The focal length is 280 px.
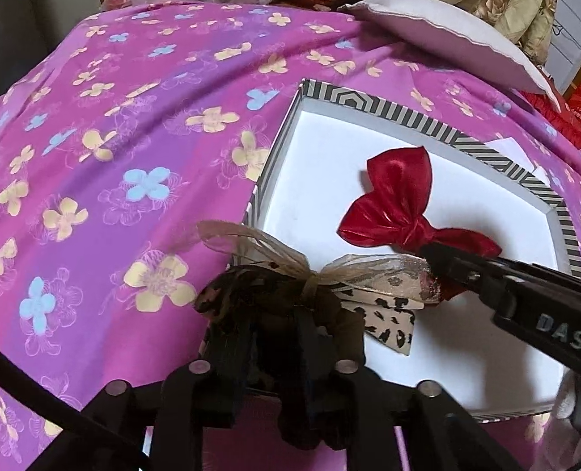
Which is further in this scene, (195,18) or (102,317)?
(195,18)

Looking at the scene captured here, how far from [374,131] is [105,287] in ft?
0.823

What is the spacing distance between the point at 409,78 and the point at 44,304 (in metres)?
0.467

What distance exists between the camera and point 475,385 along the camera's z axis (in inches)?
5.50

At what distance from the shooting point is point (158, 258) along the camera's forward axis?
149 millimetres

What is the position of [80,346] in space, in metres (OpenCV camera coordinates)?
(-0.130, 0.069, 0.123)

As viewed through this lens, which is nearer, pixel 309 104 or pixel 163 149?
pixel 163 149

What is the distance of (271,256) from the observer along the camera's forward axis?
0.382 feet

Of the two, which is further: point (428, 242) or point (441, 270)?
point (428, 242)

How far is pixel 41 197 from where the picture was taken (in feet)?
0.517

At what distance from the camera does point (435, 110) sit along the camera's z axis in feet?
0.944

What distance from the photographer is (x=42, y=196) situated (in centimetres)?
15.8

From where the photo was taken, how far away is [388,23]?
12.36 inches

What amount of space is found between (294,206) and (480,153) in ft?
0.639

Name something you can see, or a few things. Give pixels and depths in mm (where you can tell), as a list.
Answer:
- pink flowered cloth [105, 132]: 186 mm
- white cushion [432, 30]

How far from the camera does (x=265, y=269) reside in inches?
4.60

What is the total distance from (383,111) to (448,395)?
8.74 inches

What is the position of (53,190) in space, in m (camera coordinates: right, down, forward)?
(-0.195, -0.040, 0.162)
